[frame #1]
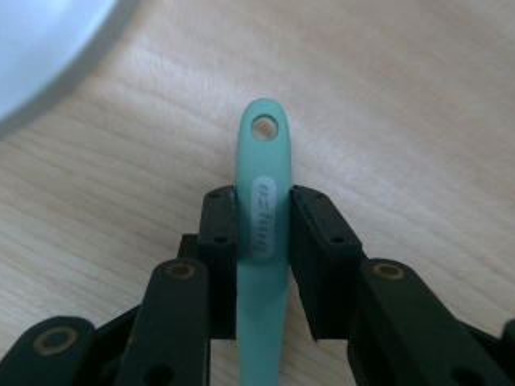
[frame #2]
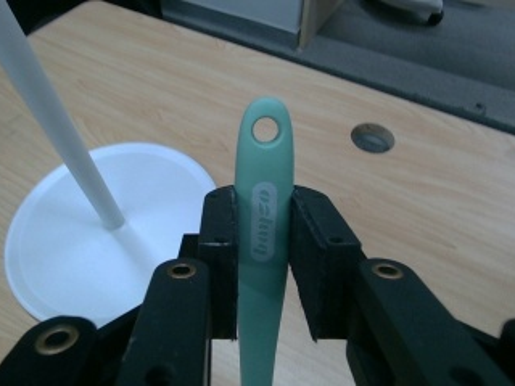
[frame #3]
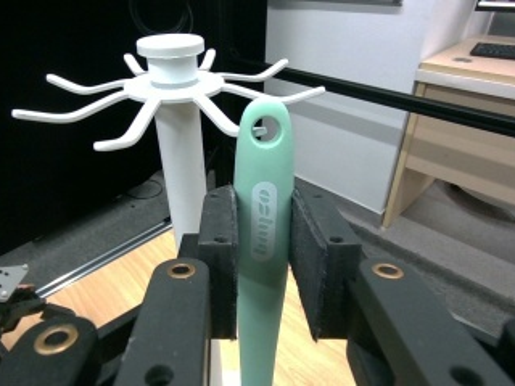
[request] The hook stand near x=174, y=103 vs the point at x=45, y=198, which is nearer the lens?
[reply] The hook stand near x=174, y=103 is nearer.
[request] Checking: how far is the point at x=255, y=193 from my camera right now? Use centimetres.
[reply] Estimated at 9.9 cm.
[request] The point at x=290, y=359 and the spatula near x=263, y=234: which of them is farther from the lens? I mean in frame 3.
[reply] The point at x=290, y=359 is further.
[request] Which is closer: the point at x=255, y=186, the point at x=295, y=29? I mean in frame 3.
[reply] That would be the point at x=255, y=186.
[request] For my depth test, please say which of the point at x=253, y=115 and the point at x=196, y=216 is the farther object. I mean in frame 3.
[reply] It would be the point at x=196, y=216.
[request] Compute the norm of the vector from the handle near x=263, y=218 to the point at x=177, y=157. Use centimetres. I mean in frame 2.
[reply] Roughly 29.2 cm in a straight line.
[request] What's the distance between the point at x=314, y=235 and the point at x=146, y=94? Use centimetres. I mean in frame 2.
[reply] Approximately 43.2 cm.
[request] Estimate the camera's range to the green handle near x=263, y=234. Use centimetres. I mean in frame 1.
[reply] It's 9.3 cm away.
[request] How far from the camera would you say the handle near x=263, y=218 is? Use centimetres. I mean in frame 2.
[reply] Somewhere near 10.1 cm.
